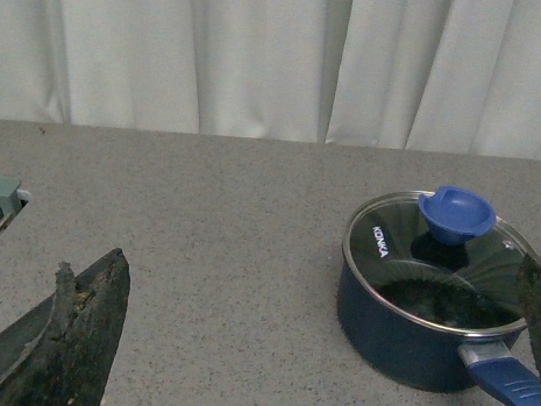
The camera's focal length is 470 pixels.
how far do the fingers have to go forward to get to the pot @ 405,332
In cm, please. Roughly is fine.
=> 17 cm
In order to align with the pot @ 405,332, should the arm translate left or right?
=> right
